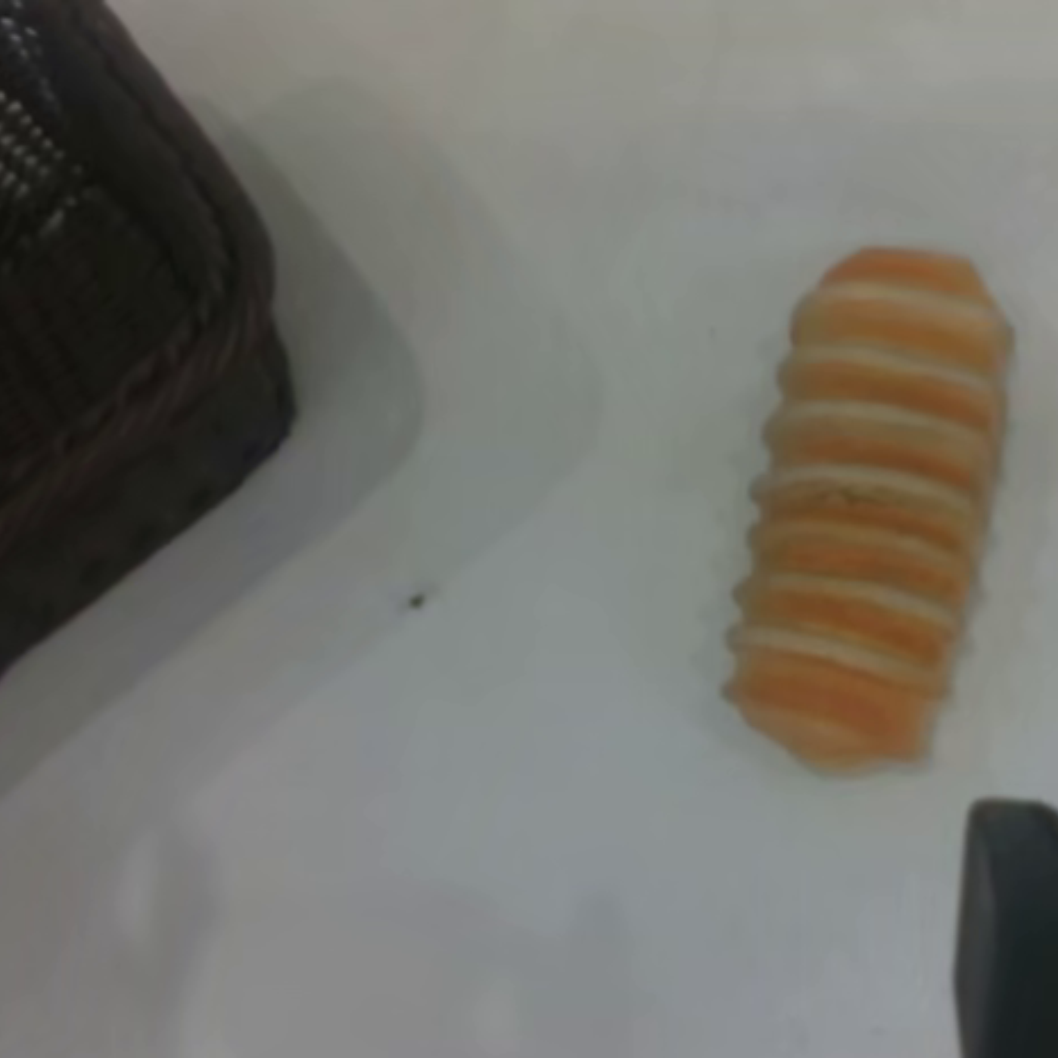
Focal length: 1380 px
Query: Check the length of the bread.
Result: 14.8 cm
Query: Determine the physical width of the bread.
Result: 6.1 cm
Query: Estimate the camera's range to the bread.
Result: 35.6 cm
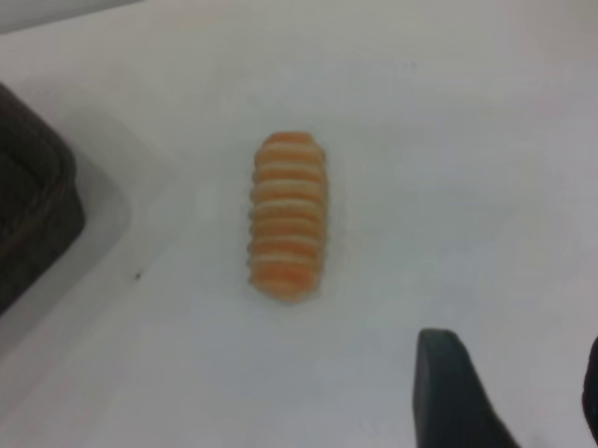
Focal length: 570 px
Query: Estimate the camera's range to the basket.
Result: 44.9 cm
